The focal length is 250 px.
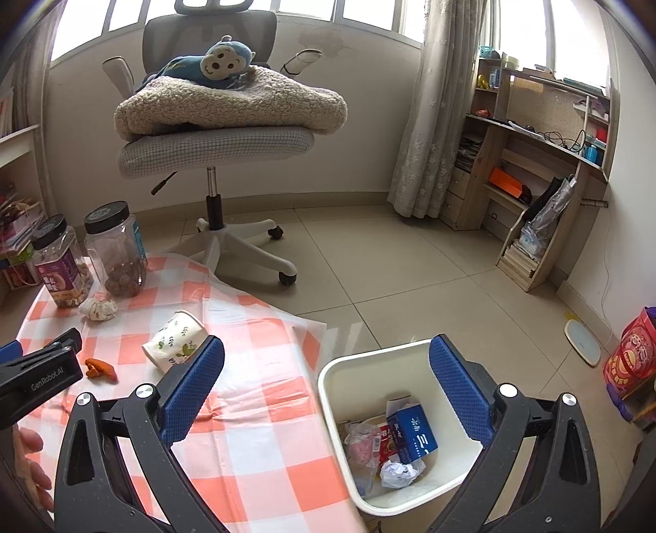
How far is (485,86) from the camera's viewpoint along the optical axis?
111.8 cm

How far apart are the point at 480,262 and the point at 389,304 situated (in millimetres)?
678

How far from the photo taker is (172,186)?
41.30 inches

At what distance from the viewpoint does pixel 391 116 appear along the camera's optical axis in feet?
4.042

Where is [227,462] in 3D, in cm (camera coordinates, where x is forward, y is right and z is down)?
(19.6, -10.8, 20.9)

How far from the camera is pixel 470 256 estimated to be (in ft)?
3.841

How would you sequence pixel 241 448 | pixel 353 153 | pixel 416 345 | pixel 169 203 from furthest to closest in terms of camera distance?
pixel 353 153 → pixel 169 203 → pixel 416 345 → pixel 241 448

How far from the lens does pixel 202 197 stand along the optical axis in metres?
1.153

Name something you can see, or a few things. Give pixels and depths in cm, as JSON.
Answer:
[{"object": "bin", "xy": [340, 381], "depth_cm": 33.8}]

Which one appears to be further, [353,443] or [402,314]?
[402,314]

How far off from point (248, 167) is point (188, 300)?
0.978 metres

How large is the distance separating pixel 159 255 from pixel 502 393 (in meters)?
0.607

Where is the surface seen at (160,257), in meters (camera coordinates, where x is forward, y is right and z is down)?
(0.469, -0.370, -0.024)

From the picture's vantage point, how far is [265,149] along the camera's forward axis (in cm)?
47.5

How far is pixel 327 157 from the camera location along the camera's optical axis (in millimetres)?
1273

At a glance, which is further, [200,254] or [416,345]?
[200,254]

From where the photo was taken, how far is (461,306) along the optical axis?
0.852 metres

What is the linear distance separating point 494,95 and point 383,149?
3.056 ft
